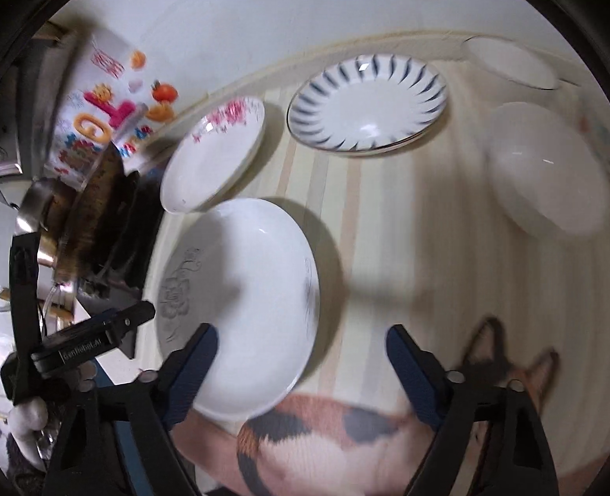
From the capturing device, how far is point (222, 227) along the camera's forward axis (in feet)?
0.785

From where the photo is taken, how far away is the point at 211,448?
16.4 cm

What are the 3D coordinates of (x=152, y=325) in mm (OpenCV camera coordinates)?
(-199, 99, 256)

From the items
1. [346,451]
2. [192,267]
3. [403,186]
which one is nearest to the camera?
[346,451]

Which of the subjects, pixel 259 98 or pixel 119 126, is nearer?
pixel 259 98

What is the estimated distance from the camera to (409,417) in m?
0.117

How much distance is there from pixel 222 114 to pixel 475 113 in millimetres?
335

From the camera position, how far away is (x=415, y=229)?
0.516 ft

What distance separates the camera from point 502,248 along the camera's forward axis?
12.4 centimetres

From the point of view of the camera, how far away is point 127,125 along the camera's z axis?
362mm

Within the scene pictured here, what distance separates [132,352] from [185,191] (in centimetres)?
25.2

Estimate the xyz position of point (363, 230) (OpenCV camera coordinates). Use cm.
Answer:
(4.3, -1.3, 17.4)

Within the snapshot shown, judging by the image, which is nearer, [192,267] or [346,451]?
[346,451]

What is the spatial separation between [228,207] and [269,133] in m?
0.107

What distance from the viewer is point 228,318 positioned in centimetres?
20.2

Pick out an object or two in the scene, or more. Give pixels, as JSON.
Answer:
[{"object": "plain white bowl", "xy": [545, 167]}]

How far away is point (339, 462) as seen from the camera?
4.78 inches
